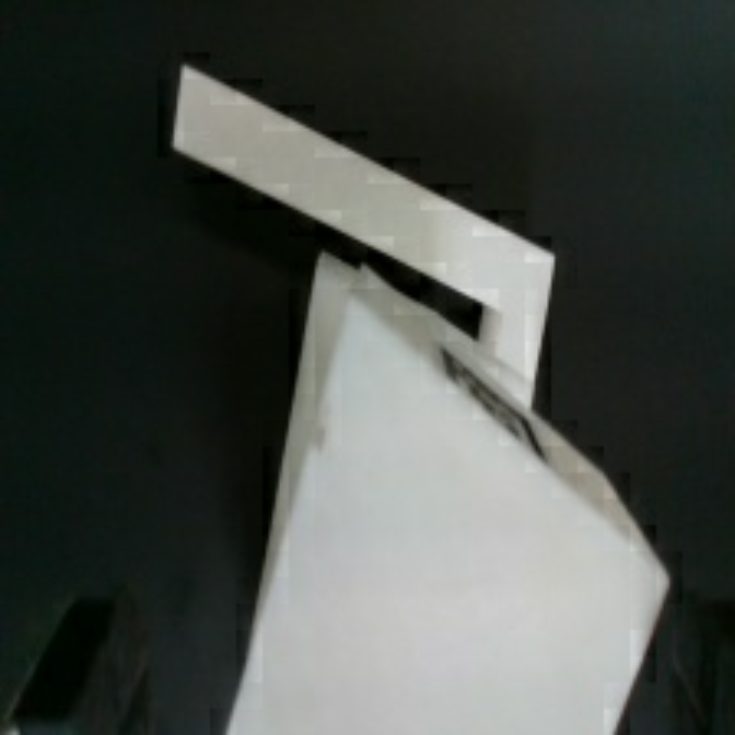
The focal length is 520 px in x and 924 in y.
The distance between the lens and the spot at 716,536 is 0.29 m.
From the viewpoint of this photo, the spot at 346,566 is 0.09 m away.
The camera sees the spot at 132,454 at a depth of 0.26 m.
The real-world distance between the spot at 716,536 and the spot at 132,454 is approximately 0.31 m.
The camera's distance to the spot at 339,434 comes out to 0.08 m.
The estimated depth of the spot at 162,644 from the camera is 0.26 m.
